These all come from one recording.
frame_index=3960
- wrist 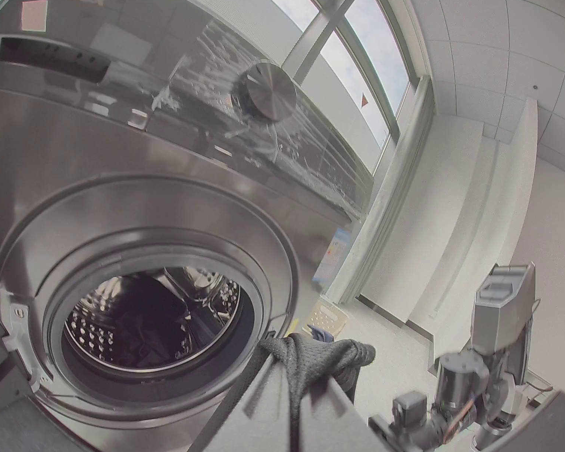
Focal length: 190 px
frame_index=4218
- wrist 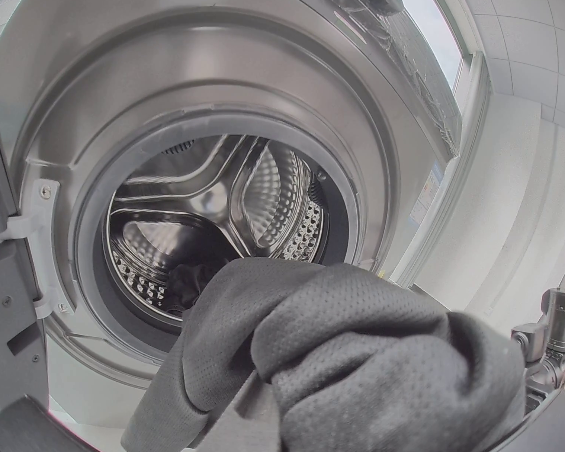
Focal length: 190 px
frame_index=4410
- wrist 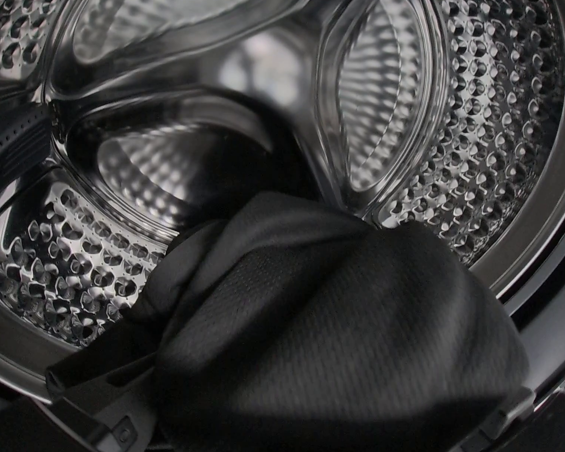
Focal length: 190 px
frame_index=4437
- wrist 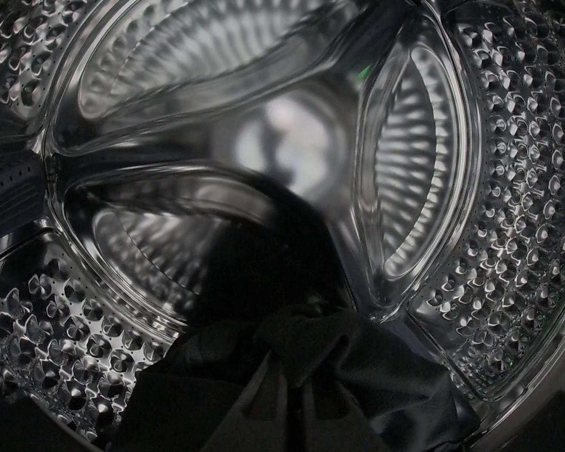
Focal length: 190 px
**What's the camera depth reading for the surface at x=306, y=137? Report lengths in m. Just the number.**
0.13

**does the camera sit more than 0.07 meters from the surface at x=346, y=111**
yes

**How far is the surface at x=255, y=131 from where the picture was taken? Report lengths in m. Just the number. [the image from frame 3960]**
0.17

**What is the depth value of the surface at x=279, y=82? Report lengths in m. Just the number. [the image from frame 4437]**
0.11

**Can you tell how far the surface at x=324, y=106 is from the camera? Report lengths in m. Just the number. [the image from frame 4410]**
0.18

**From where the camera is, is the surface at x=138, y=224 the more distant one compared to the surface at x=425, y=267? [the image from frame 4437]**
no

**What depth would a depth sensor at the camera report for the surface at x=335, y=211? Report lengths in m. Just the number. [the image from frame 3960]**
0.31

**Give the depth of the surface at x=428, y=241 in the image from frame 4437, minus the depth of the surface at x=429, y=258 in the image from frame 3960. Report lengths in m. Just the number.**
-1.70

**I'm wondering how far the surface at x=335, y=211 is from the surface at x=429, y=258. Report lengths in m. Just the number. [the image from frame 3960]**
2.35

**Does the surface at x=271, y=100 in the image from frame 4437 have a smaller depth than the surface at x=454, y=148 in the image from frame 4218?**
yes

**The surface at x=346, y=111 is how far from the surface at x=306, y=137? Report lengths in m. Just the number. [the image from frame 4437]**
0.04

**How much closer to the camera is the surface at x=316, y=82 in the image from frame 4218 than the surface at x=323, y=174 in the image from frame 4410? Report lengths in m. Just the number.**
0.10

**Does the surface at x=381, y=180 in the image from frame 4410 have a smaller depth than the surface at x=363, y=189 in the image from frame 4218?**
no

